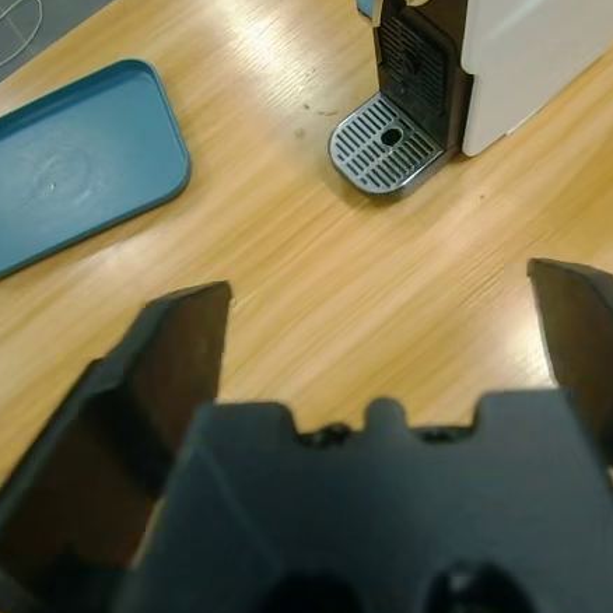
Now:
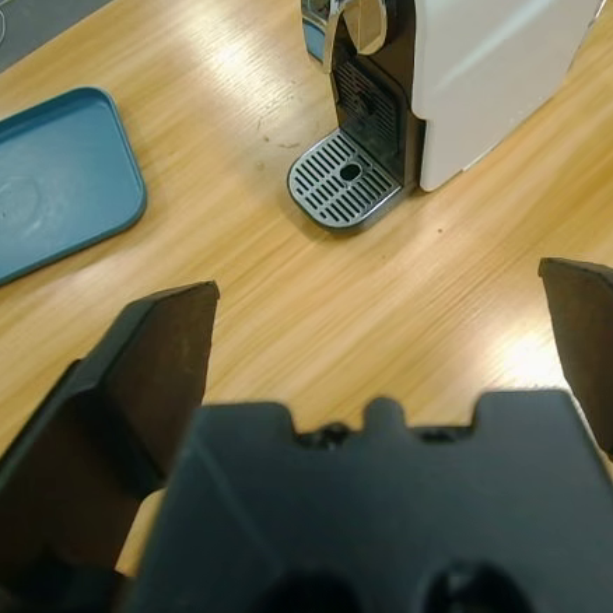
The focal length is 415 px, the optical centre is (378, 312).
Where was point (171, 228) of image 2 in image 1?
[214, 197]
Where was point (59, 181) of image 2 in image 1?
[106, 152]
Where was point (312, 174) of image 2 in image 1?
[353, 139]
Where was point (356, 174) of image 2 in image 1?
[397, 138]
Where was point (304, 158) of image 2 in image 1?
[345, 124]
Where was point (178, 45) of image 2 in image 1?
[219, 15]
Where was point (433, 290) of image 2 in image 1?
[475, 257]
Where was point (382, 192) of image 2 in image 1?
[424, 157]
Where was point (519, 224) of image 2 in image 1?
[566, 189]
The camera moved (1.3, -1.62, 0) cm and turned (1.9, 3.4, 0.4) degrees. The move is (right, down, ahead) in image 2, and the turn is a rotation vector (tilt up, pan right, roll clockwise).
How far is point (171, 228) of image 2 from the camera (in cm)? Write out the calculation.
In image 1: (214, 197)
Lens distortion: small
With the camera's turn undone = (214, 197) rotated by (-1.9, -3.4, -0.4) degrees = (186, 210)
Shift in y = 210 - 228 = -18 px
Pixels from centre = 210 - 312 = -102 px
Depth = (focal length * move down - pixels from centre * move ahead) / shift = (415 * (-1.62) - (-102) * 0) / (-18) = (-672.3 - 0) / (-18) = -672.3 / (-18) = 37.3 cm
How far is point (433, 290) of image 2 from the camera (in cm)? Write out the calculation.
In image 1: (475, 257)
Lens distortion: small
With the camera's turn undone = (475, 257) rotated by (-1.9, -3.4, -0.4) degrees = (449, 271)
Shift in y = 271 - 290 = -19 px
Pixels from centre = 271 - 312 = -41 px
Depth = (focal length * move down - pixels from centre * move ahead) / shift = (415 * (-1.62) - (-41) * 0) / (-19) = (-672.3 - 0) / (-19) = -672.3 / (-19) = 35.4 cm
